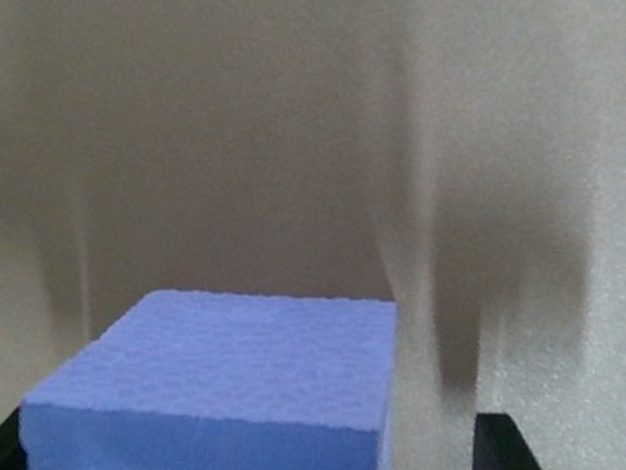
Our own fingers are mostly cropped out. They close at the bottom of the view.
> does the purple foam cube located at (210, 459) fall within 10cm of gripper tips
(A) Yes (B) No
A
